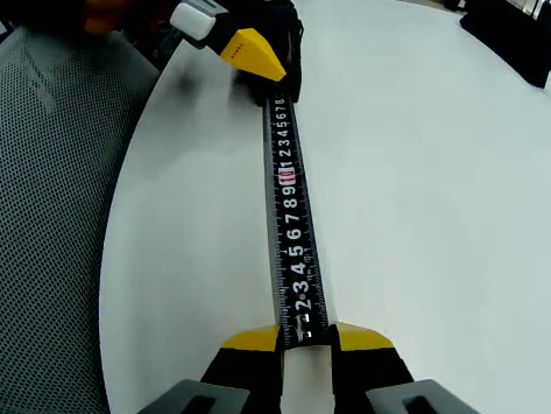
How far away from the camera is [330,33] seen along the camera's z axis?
275mm

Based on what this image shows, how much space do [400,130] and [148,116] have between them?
0.817 feet

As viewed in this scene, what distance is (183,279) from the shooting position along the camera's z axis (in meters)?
0.145

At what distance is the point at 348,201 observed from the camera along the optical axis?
15.5cm

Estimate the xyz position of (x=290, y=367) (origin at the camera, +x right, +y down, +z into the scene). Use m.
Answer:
(0.006, 0.087, 0.114)

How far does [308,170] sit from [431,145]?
0.107 metres

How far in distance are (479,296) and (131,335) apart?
0.232 meters

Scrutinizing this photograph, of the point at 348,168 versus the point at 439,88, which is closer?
the point at 348,168

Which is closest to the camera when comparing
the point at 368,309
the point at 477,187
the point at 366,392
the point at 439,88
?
the point at 366,392

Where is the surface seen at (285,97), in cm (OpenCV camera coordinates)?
(0.7, -9.1, 19.1)

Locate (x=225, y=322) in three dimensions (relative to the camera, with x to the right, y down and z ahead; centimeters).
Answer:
(-3.0, 6.6, 13.0)

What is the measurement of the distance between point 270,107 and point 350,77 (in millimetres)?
99

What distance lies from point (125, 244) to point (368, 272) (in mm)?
172

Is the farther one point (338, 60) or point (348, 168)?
point (338, 60)

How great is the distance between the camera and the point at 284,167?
15.8 centimetres

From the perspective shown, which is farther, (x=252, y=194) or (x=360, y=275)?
(x=252, y=194)

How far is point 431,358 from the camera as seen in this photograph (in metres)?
0.102

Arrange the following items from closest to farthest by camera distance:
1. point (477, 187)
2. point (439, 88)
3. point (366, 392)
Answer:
1. point (366, 392)
2. point (477, 187)
3. point (439, 88)

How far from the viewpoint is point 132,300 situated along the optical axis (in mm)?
142

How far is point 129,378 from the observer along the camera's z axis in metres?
0.115

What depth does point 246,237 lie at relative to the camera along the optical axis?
0.153 meters

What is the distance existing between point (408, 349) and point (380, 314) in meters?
0.028

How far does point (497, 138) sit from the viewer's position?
0.547 feet
